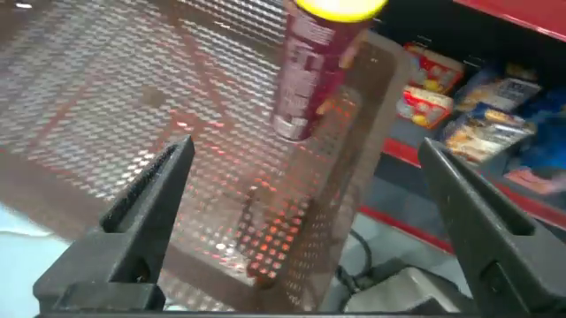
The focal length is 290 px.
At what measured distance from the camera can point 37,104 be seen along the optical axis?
1.204ft

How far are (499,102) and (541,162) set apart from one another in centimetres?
17.0

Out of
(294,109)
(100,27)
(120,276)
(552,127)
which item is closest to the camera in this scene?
(120,276)

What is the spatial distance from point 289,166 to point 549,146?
627 millimetres

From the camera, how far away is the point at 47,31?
398 millimetres

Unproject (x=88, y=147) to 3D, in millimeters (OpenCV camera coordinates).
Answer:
(-238, -21, 355)

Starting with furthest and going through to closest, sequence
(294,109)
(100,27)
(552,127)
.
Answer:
(552,127), (100,27), (294,109)

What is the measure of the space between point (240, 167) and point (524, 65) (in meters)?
0.704

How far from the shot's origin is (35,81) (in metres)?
0.377

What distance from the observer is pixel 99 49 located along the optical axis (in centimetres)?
40.5

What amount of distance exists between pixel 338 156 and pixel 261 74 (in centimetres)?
16.4

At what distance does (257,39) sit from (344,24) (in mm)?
254

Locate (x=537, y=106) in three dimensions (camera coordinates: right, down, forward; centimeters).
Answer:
(63.2, -14.2, 71.2)

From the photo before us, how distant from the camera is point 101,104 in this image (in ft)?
1.249

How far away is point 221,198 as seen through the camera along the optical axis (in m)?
0.354

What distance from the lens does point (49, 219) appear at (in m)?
0.257

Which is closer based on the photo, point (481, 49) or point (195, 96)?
point (195, 96)

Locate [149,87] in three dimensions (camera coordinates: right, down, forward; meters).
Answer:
(-0.182, -0.105, 0.399)

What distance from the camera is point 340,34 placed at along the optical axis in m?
0.210

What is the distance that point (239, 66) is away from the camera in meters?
0.425

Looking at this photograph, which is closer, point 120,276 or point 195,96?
point 120,276

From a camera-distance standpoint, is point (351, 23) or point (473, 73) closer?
point (351, 23)

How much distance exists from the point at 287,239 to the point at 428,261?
102.1 cm
